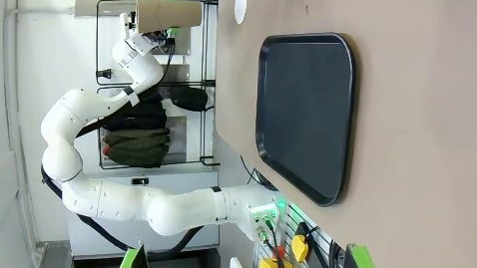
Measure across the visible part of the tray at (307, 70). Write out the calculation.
True span ≈ 26.4 cm
Opposite edges: (302, 190), (308, 34)
Span in the image = √((308 - 302)² + (190 - 34)²) = 156 px
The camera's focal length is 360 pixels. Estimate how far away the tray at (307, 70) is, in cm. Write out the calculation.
Distance = focal length · true span / span in the image = 360 · 26.4 / 156 = 60.9 cm
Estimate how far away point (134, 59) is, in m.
1.010
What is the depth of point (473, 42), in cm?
27.7
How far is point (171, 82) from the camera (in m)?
4.276
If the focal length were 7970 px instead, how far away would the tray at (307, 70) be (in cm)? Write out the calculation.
Distance = focal length · true span / span in the image = 7970 · 26.4 / 156 = 1348.8 cm
